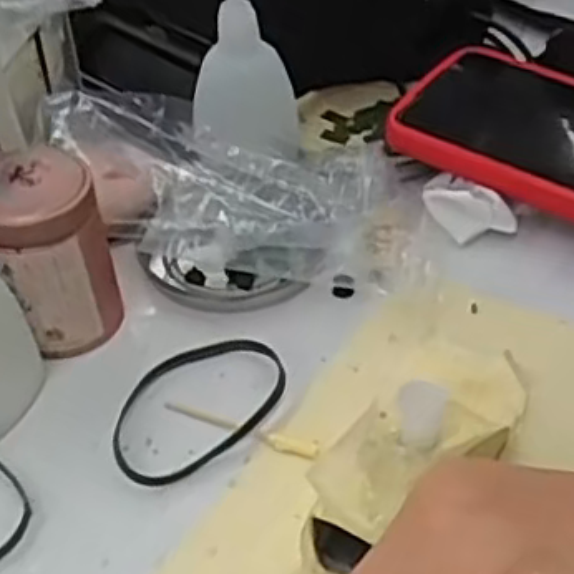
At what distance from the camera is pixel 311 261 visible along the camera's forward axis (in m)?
0.376

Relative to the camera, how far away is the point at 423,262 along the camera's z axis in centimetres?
37.1

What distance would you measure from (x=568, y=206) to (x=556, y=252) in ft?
0.069

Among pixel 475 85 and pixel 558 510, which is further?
pixel 475 85

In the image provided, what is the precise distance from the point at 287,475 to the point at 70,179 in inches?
4.96

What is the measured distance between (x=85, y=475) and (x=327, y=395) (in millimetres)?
88

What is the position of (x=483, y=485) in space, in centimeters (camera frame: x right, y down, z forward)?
(4.0, 4.1, 19.3)

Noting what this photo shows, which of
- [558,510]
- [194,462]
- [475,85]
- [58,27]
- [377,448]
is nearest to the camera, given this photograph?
[558,510]

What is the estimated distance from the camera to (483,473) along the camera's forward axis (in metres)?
0.198

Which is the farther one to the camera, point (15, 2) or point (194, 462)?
point (15, 2)

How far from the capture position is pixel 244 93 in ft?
1.325

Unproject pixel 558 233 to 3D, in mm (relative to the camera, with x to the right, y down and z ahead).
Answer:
(111, -22, 390)

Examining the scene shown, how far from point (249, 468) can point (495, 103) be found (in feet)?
1.287

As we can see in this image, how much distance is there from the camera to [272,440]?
321 mm

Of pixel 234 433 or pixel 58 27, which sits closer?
pixel 234 433

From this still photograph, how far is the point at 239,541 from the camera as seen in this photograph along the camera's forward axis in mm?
295

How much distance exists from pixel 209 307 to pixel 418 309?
3.21 inches

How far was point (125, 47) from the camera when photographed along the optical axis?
1.583 ft

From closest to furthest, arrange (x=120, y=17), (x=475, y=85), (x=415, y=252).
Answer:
(x=415, y=252), (x=120, y=17), (x=475, y=85)

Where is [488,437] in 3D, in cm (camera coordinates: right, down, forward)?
(5.9, 4.4, 27.7)

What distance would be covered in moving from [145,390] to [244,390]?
3.6 cm

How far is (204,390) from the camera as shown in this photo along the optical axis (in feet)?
1.123

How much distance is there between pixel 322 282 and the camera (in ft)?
1.202
